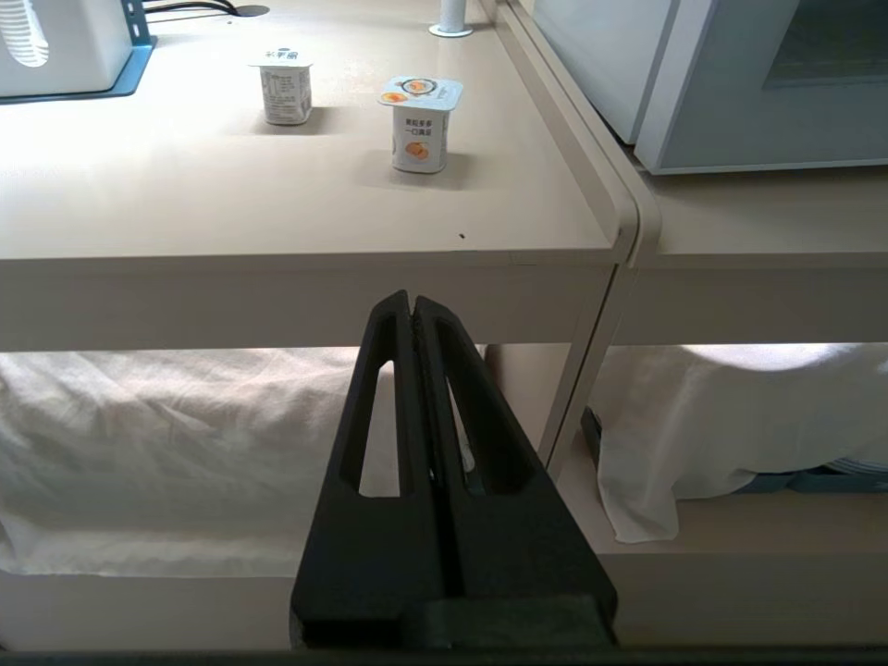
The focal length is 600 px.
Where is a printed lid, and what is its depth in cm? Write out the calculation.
Pixel: (410, 91)
Edges: (384, 89), (460, 96)
Size in pixels = √((460 - 384)² + (96 - 89)²) = 76 px
True size ≈ 6.3 cm
Distance = focal length · true size / size in pixels = 600 · 6.3 / 76 = 49.7 cm
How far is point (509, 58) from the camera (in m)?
0.714
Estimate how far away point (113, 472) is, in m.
0.792
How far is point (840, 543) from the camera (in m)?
0.802
